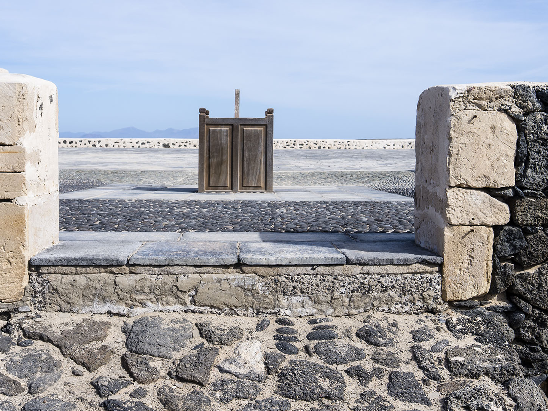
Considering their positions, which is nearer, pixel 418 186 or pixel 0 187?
pixel 0 187

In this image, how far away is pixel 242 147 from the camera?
834 cm

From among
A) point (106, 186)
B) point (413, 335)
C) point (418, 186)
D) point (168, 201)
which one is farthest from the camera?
point (106, 186)

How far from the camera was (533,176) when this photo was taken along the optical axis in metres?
3.30

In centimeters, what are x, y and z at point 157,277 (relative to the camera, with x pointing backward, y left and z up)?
(-319, 73, -45)

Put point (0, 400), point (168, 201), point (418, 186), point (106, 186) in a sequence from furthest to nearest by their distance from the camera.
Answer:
point (106, 186) → point (168, 201) → point (418, 186) → point (0, 400)

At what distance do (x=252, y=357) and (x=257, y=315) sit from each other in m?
0.33

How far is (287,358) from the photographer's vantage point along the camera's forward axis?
2.98 m

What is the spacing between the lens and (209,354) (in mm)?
2935

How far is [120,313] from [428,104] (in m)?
2.49

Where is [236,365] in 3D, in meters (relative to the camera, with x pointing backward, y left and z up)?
(-2.91, 0.21, -0.90)

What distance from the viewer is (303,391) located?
2.79 m

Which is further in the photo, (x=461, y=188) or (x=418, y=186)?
(x=418, y=186)

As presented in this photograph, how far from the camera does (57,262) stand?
125 inches

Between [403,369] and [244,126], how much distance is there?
19.2 ft

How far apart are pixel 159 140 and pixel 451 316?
1093 inches

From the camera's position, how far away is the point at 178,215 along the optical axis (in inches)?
232

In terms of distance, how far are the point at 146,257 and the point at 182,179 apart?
887cm

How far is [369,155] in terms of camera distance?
75.5 ft

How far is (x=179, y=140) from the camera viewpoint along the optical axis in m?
29.7

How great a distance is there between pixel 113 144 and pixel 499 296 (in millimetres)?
28029

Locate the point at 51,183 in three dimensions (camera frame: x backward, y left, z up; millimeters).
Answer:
(-3582, 1574, 155)
